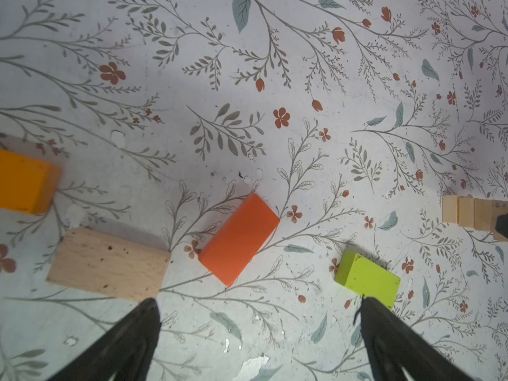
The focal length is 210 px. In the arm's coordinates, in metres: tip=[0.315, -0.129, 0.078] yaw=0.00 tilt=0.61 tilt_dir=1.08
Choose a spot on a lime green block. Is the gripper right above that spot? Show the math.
Lime green block: pixel (359, 275)
Spot straight below the gripper: (233, 270)
Offset right in the image ≈ 0.112 m
Offset up in the image ≈ -0.016 m
Image right, in the arm's axes = (cos(yaw), sin(yaw)) = (cos(0.00), sin(0.00)) = (1.000, 0.000)
Image up, in the arm's axes = (-sin(yaw), cos(yaw)) = (0.000, 1.000)
Move = offset right × image right + offset up × image up = 0.112 × (1.000, 0.000) + (-0.016) × (0.000, 1.000) = (0.112, -0.016) m
Target = tip + move = (0.315, -0.129) + (0.112, -0.016) = (0.427, -0.145) m
Distance to move = √(0.112² + (-0.016)²) = 0.113 m
Lined up (within 0.02 m)? 0.113 ≥ 0.02, so no
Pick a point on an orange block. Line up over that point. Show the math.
Orange block: pixel (230, 250)
Spot straight below the gripper: (233, 270)
Offset right in the image ≈ -0.003 m
Offset up in the image ≈ 0.013 m
Image right, in the arm's axes = (cos(yaw), sin(yaw)) = (cos(0.00), sin(0.00)) = (1.000, 0.000)
Image up, in the arm's axes = (-sin(yaw), cos(yaw)) = (0.000, 1.000)
Move = offset right × image right + offset up × image up = -0.003 × (1.000, 0.000) + 0.013 × (0.000, 1.000) = (-0.003, 0.013) m
Target = tip + move = (0.315, -0.129) + (-0.003, 0.013) = (0.312, -0.116) m
Distance to move = √((-0.003)² + 0.013²) = 0.013 m
Lined up before the move (within 0.02 m)? 0.013 < 0.02, so yes
